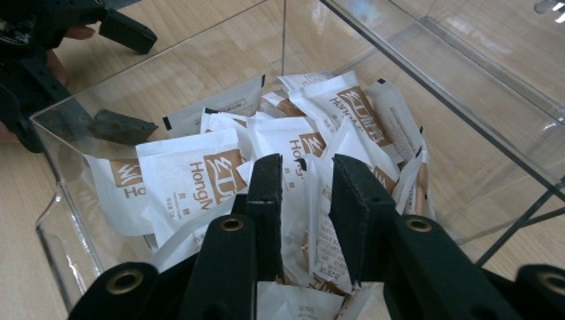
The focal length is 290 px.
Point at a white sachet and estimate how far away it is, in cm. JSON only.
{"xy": [189, 163], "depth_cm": 14.3}
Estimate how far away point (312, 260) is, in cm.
13.1
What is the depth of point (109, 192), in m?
0.14
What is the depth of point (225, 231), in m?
0.07
